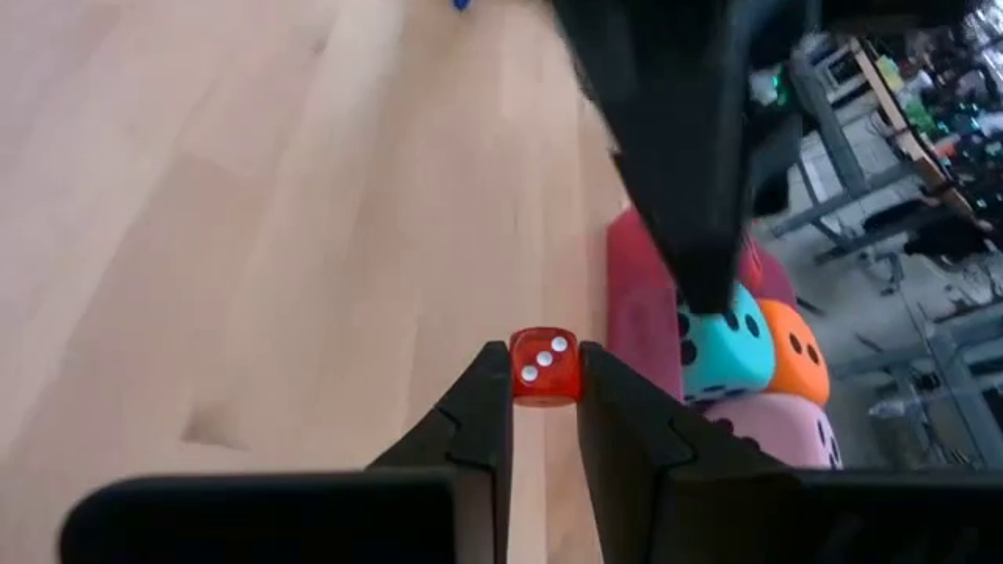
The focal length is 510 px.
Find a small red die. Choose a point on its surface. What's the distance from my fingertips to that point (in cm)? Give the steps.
Where the fingertips would meet: at (549, 364), depth ≈ 10.9 cm
Small red die: at (541, 345), depth ≈ 9.9 cm
Ahead = object depth − fingertip depth = 9.9 − 10.9 = -1.0 cm
Right of the fingertips ≈ -0.2 cm
Down from the fingertips ≈ -0.5 cm
Distance = √(ahead² + right² + down²) = √((-1.0)² + (-0.2)² + (-0.5)²) = 1.1 cm
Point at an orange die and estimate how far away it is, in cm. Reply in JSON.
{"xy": [800, 376], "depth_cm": 36.5}
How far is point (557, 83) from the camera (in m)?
0.502
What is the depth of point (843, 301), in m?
3.385
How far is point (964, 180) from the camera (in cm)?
298.6
